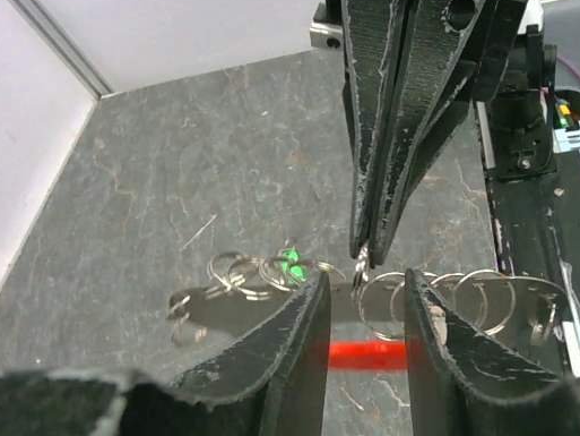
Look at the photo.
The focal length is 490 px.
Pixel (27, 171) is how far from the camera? 89.7 cm
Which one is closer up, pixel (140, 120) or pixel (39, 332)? pixel (39, 332)
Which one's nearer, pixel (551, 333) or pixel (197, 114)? pixel (551, 333)
